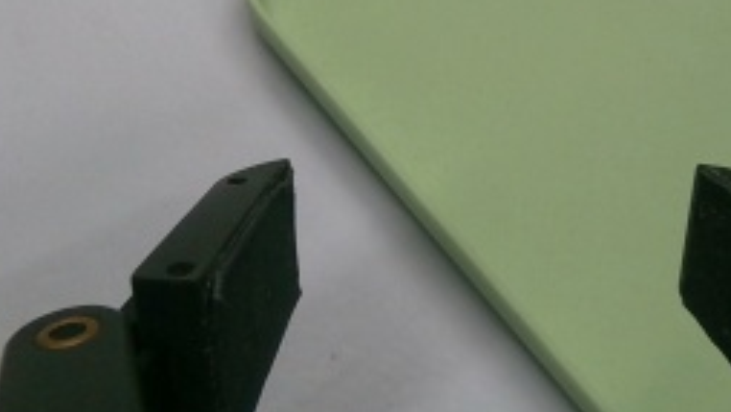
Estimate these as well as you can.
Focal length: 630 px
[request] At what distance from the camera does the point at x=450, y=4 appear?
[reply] 8.8 in
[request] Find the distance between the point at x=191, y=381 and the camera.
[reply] 2.9 in
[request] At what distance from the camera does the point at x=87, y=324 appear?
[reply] 3.0 in
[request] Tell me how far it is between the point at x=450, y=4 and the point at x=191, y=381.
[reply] 7.2 in
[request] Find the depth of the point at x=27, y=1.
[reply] 7.7 in
